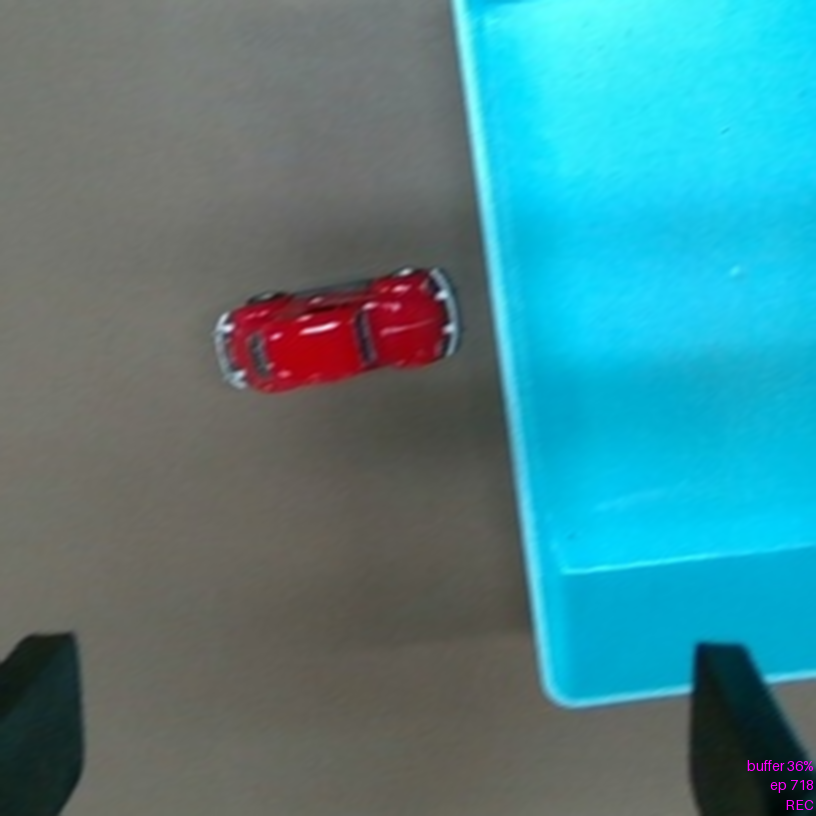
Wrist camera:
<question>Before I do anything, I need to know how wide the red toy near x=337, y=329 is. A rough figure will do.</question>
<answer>I'd put it at 0.04m.</answer>
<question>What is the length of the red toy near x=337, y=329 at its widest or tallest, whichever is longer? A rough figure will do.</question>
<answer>It comes to about 0.12m.</answer>
